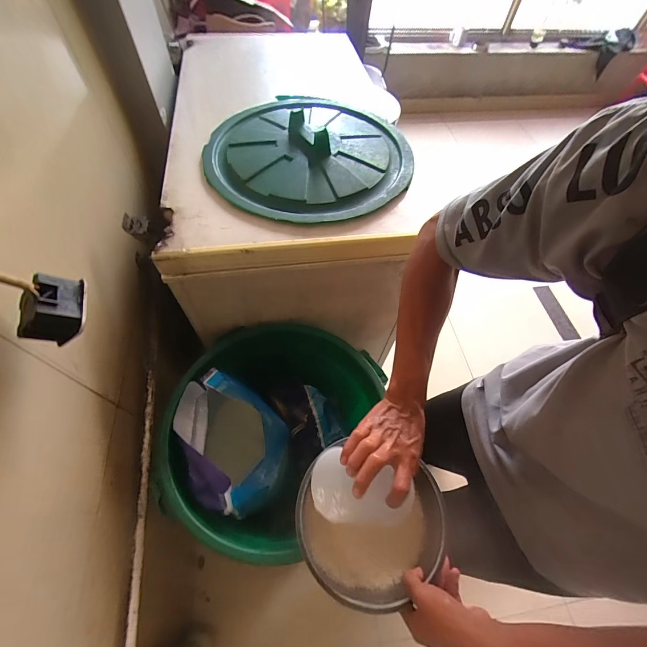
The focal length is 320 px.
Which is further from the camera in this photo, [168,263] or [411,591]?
[168,263]

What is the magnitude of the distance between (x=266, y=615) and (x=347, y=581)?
657 millimetres

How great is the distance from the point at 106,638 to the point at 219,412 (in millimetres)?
441

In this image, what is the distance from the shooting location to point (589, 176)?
9.37 inches

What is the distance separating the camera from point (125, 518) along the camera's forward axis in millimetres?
617

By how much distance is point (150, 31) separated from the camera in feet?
2.43

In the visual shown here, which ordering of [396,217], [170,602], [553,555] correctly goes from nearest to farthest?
[553,555], [396,217], [170,602]

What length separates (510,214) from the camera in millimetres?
315

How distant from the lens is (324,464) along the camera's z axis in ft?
1.49

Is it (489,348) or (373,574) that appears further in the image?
(489,348)

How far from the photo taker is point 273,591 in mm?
984

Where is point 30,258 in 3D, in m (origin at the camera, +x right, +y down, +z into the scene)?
(-0.582, -0.129, 0.634)

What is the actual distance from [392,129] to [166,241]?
652 mm

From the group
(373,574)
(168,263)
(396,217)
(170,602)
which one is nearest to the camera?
(373,574)

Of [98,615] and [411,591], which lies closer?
[411,591]

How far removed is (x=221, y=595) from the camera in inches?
37.11

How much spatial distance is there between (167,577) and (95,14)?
135.7cm

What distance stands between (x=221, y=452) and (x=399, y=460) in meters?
0.55

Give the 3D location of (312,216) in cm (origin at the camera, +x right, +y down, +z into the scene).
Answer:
(-2.1, -21.7, 64.8)

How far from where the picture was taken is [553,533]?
42.1 centimetres

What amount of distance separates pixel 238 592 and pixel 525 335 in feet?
3.54

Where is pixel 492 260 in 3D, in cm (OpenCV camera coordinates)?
(19.9, -7.4, 37.6)

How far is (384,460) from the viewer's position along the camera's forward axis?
1.332 ft
